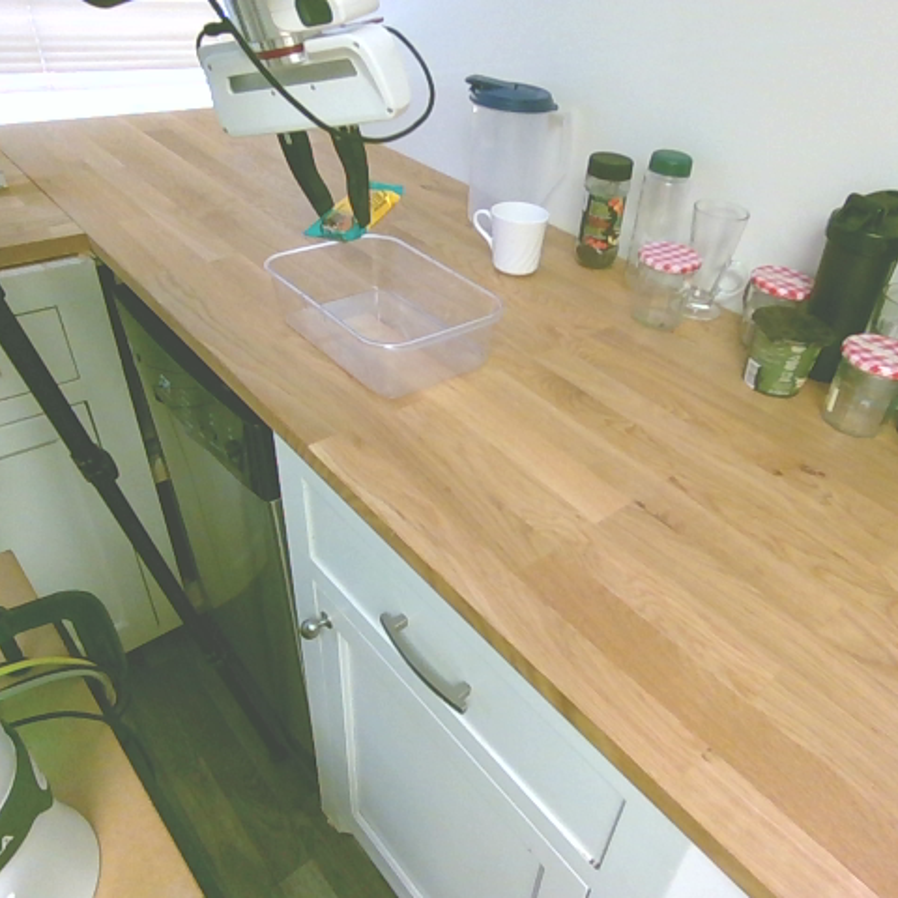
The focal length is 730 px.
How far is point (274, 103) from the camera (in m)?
0.672
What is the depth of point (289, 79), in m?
0.655
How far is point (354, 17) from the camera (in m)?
0.598
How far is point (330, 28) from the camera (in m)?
0.603
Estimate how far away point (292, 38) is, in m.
0.622
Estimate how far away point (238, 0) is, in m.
0.595
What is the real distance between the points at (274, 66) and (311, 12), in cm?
7.9
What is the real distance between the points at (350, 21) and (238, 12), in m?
0.095
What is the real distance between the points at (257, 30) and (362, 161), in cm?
13.7
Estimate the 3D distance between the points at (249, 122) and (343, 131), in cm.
9.7
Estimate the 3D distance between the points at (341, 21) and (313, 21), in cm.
2.5
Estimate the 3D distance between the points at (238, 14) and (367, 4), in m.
0.106
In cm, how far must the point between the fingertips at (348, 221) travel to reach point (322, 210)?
2.7
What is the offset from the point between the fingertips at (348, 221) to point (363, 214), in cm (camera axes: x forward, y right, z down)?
-2.0, 2.0, -0.1
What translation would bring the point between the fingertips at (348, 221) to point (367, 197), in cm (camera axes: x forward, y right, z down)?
-2.0, 2.3, -1.8
